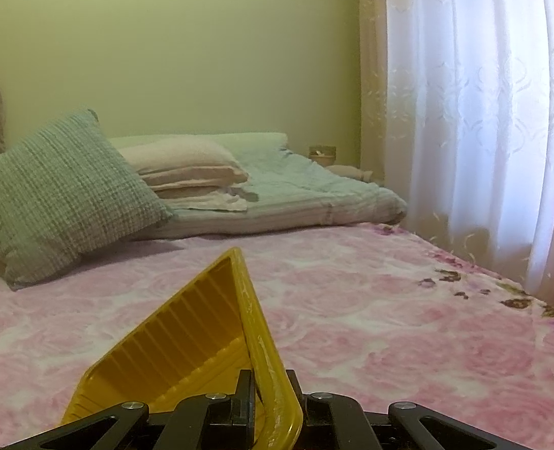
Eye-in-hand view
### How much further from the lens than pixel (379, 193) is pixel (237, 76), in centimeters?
Around 100 centimeters.

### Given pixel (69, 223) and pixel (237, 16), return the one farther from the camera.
Pixel (237, 16).

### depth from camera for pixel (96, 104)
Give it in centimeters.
Around 192 centimeters.

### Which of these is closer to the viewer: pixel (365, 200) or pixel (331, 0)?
Pixel (365, 200).

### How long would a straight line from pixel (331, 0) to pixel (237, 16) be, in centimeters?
Around 63 centimeters.

